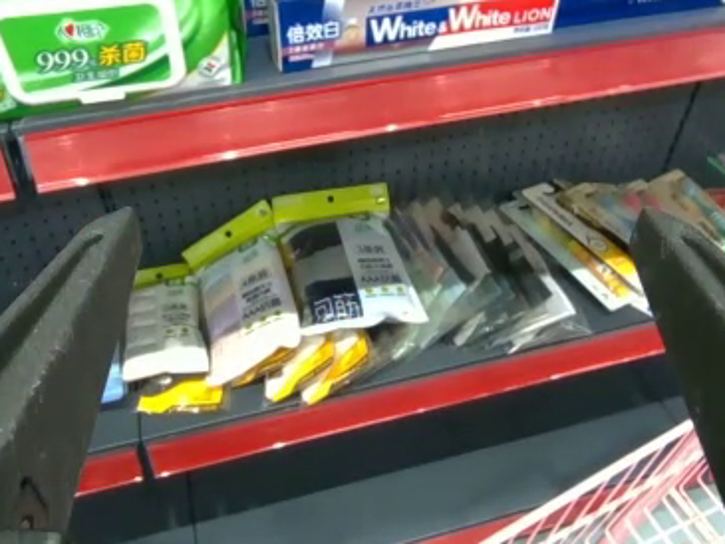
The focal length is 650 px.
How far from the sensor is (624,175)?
103.3 cm

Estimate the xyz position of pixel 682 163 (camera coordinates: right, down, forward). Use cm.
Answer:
(49.7, -16.9, 104.7)

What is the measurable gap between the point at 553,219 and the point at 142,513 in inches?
29.90

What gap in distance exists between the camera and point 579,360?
2.610ft

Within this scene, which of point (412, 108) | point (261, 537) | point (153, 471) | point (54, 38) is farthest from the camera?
point (261, 537)

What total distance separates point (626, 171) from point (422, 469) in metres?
0.569

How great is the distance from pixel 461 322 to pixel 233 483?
50.1 cm

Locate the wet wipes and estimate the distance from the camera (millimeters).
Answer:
[66, 6], 381 millimeters

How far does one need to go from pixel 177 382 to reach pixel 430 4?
49.9 cm

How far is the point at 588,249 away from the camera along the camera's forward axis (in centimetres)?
88.0

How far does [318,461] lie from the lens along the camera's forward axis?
3.537ft

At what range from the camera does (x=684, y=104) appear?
97.1 centimetres

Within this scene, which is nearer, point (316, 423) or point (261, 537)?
point (316, 423)

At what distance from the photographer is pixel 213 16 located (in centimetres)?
41.4

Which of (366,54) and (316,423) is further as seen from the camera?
(316,423)

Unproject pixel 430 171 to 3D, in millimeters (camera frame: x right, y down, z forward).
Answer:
(91, -139, 919)

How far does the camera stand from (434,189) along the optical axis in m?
0.941

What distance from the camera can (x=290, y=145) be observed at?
468 mm
